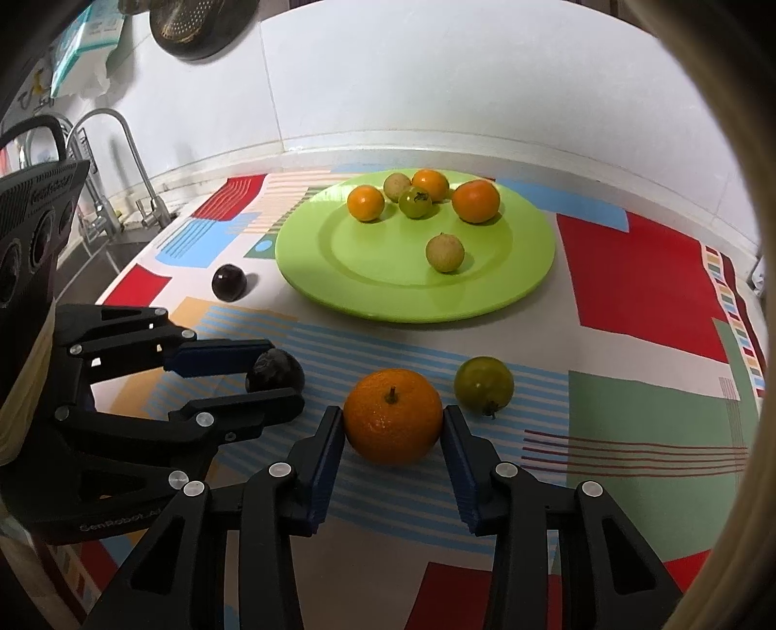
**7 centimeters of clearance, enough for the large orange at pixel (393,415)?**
yes

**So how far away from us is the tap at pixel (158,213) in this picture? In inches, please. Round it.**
13 inches

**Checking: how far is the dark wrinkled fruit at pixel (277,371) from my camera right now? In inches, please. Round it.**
5 inches

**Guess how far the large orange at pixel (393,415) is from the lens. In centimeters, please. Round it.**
10 centimeters

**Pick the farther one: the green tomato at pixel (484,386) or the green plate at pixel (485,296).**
the green plate

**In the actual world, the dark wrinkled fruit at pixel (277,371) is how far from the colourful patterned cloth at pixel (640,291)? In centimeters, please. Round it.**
27 centimeters

